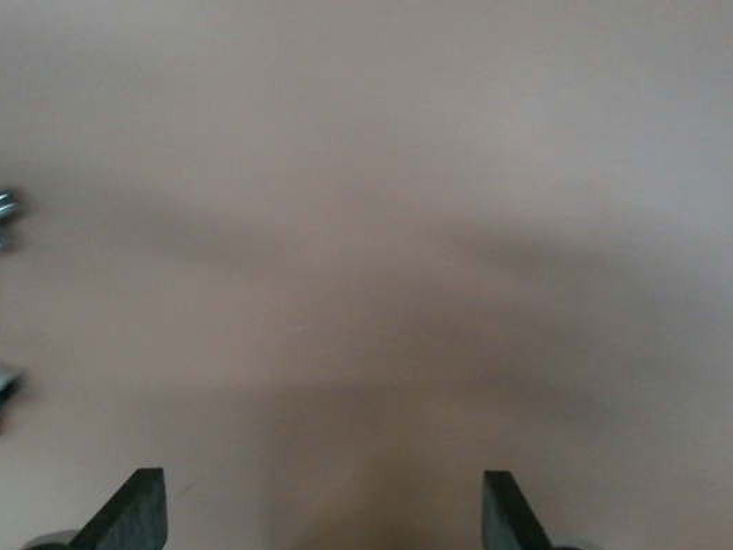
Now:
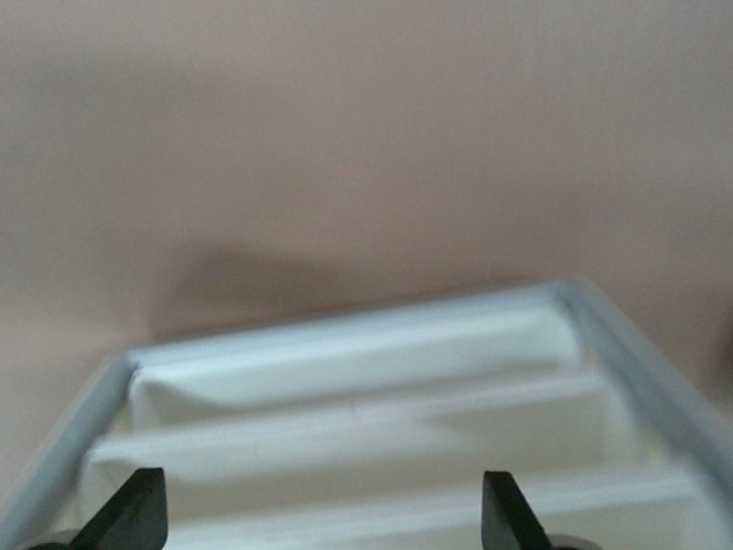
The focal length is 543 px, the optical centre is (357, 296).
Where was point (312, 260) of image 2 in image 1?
[410, 528]
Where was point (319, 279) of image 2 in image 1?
[412, 539]
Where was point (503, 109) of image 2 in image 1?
[546, 455]
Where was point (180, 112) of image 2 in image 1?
[345, 439]
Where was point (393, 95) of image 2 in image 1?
[481, 442]
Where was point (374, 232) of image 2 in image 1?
[455, 515]
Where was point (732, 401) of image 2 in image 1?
out of view
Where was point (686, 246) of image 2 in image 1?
[652, 536]
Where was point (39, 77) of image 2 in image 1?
[259, 413]
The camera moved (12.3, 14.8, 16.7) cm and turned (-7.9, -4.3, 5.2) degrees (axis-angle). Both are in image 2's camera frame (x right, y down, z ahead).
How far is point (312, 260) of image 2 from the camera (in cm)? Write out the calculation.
Match in image 1: (410, 528)
Lens distortion: small
With the camera's turn undone = (410, 528) rotated by (7.9, 4.3, -5.2) degrees = (465, 439)
Parallax in y = 439 - 260 = 179 px
Pixels from centre = 439 - 296 = 143 px
Depth = (focal length * move down - pixels from centre * move ahead) / parallax = (543 * 14.8 - 143 * 16.7) / 179 = (8036.4 - 2388.1) / 179 = 5648.3 / 179 = 31.6 cm
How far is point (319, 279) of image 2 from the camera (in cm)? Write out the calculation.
Match in image 1: (412, 539)
Lens distortion: small
With the camera's turn undone = (412, 539) rotated by (7.9, 4.3, -5.2) degrees = (468, 449)
Parallax in y = 449 - 279 = 170 px
Pixels from centre = 449 - 296 = 153 px
Depth = (focal length * move down - pixels from centre * move ahead) / parallax = (543 * 14.8 - 153 * 16.7) / 170 = (8036.4 - 2555.1) / 170 = 5481.3 / 170 = 32.2 cm
